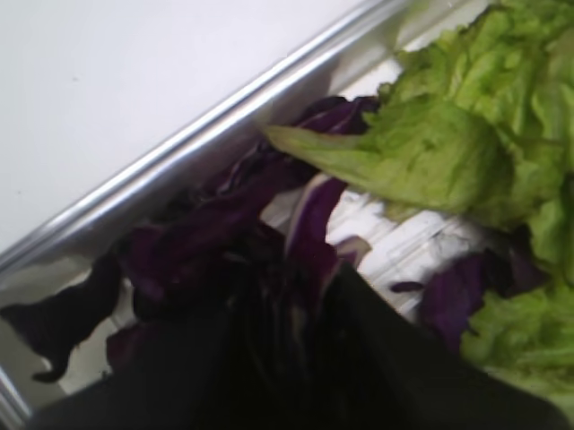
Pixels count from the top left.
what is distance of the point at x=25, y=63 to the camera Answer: Roughly 13.6 centimetres.
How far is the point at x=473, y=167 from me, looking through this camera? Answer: Roughly 12.1 centimetres.
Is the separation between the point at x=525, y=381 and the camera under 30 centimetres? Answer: Yep.
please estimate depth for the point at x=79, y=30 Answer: Roughly 13.7 centimetres.
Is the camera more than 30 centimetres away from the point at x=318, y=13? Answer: Nope.
